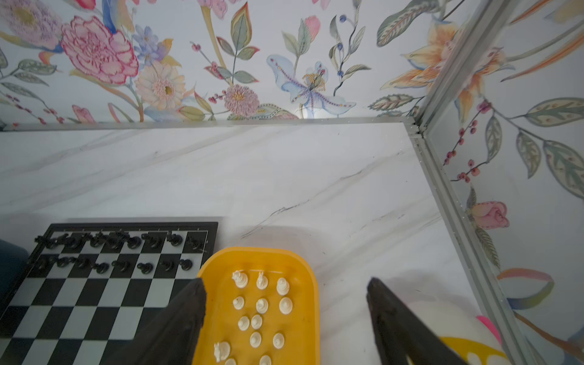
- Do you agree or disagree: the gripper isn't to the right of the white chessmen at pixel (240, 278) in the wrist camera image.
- Disagree
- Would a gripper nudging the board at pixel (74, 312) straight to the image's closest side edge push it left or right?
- Left
